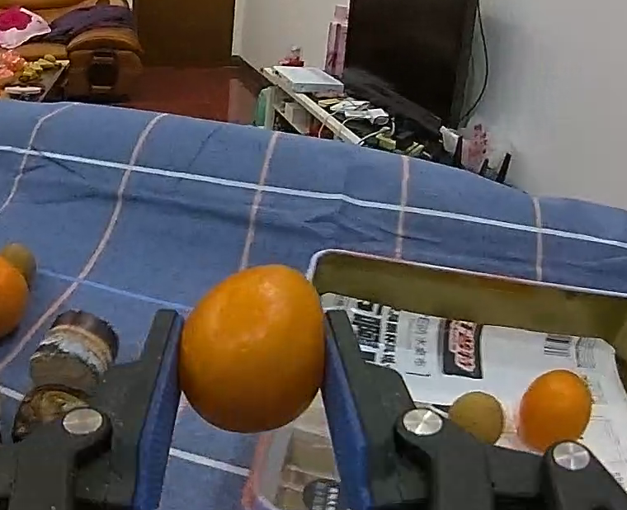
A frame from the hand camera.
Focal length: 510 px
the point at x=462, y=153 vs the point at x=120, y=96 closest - the point at x=462, y=153
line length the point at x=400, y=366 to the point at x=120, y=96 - 129.9 inches
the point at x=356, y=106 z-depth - 72.1 inches
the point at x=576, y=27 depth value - 44.9 inches
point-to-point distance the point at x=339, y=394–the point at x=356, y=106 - 72.2 inches
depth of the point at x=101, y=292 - 10.5 inches
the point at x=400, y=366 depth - 10.0 inches
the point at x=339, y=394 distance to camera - 3.9 inches
